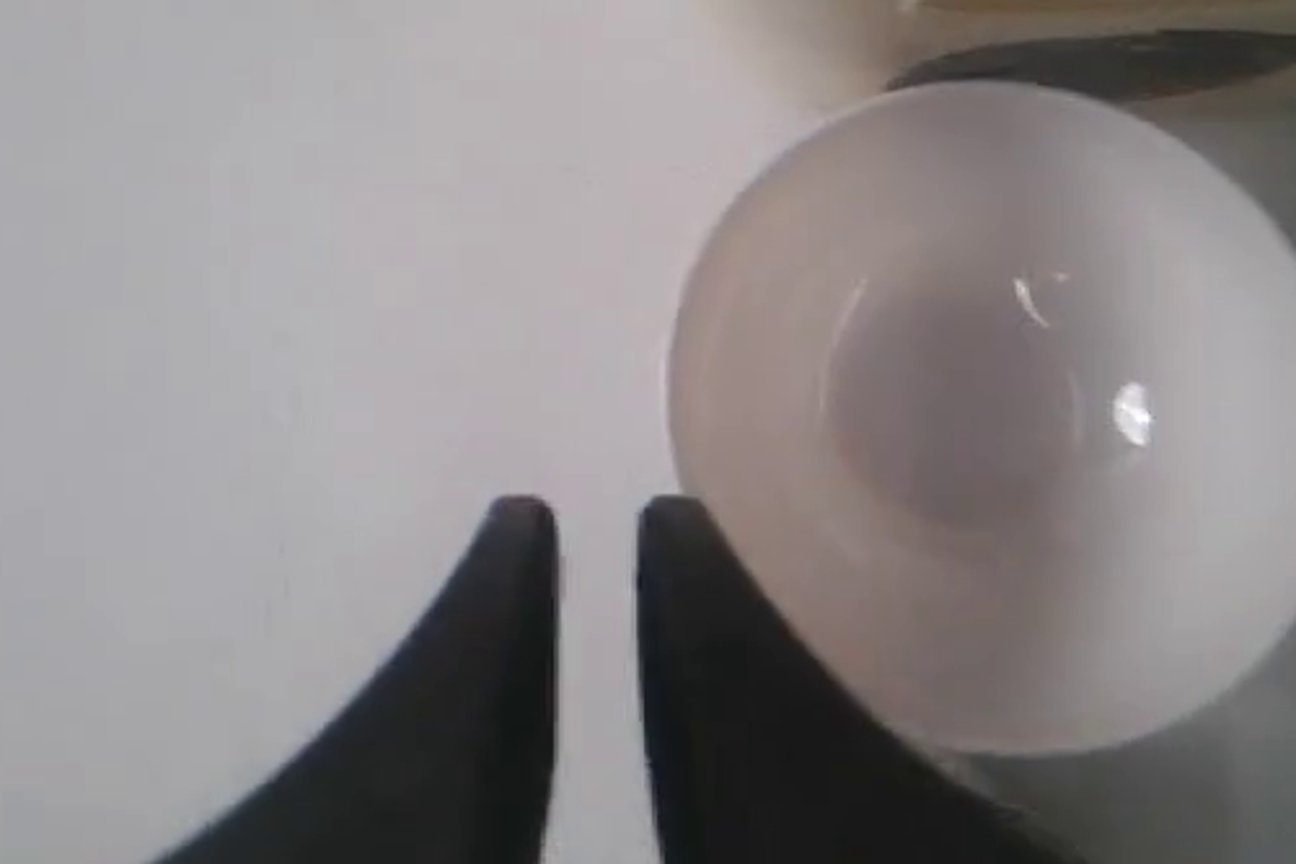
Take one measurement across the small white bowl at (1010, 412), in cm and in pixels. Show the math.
Real span ≈ 13.4 cm
Edges: (810, 136), (1232, 684)
Span in the image = √((1232 - 810)² + (684 - 136)²) = 692 px
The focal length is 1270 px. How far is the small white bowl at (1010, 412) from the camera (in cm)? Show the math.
Depth = focal length · real span / span in the image = 1270 · 13.4 / 692 = 24.6 cm
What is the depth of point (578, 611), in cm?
27.6
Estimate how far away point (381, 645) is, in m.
0.281
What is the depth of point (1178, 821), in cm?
25.3
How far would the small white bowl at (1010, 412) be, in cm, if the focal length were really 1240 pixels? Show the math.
Depth = focal length · real span / span in the image = 1240 · 13.4 / 692 = 24.0 cm
